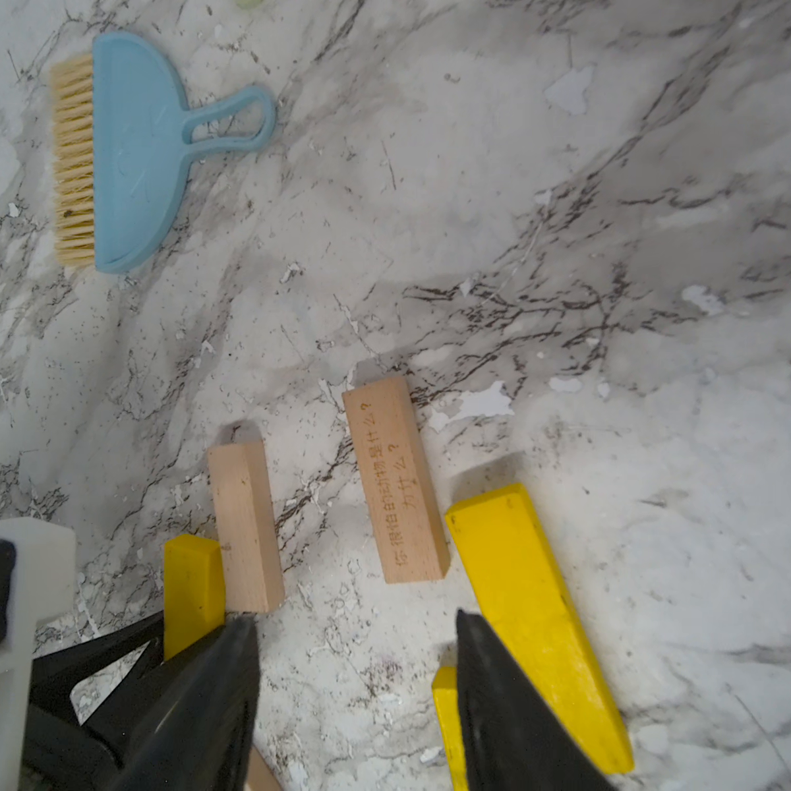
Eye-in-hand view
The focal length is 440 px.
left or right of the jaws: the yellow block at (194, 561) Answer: Left.
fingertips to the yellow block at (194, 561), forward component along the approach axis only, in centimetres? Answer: About 9.6 cm.
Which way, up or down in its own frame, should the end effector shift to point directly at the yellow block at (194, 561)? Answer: Down.
